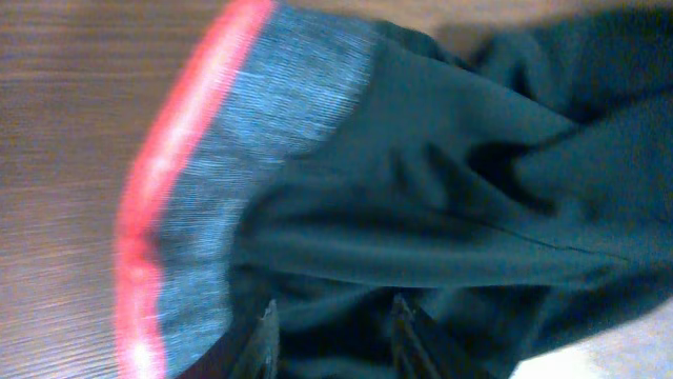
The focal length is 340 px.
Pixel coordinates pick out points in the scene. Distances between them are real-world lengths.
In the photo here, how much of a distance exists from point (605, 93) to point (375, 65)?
153 mm

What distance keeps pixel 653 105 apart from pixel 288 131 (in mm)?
232

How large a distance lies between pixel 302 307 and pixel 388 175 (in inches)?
3.26

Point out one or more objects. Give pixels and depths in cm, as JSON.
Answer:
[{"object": "waistband", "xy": [263, 137], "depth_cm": 16.9}]

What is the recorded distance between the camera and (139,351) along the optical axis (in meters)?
0.15

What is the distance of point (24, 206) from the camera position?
0.481ft

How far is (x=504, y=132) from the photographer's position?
0.20 m

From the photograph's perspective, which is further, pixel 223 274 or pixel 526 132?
pixel 526 132

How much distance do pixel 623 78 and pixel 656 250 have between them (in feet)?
0.36

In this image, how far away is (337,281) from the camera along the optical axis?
0.568 ft

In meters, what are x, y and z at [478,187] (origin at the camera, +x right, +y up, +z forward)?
(0.080, 0.002, 0.195)

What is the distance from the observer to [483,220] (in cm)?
19.4

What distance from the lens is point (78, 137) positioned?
15.1 centimetres

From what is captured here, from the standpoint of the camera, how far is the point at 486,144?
199 millimetres

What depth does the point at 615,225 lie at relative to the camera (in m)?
0.21

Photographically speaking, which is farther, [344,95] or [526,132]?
[526,132]

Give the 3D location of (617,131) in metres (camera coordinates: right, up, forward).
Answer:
(0.175, 0.037, 0.211)
